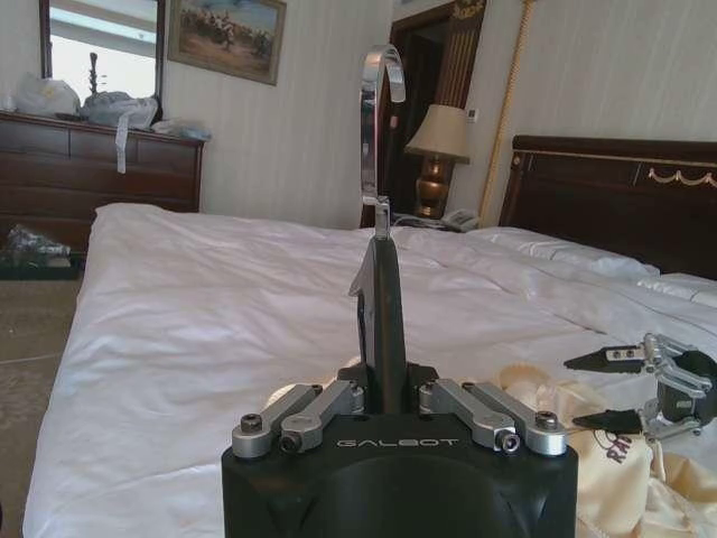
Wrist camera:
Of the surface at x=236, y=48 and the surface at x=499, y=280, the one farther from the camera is the surface at x=236, y=48.
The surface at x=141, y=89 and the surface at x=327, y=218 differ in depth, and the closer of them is the surface at x=141, y=89.
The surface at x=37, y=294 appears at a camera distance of 7.5 feet.
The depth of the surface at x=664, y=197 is 6.2 feet.
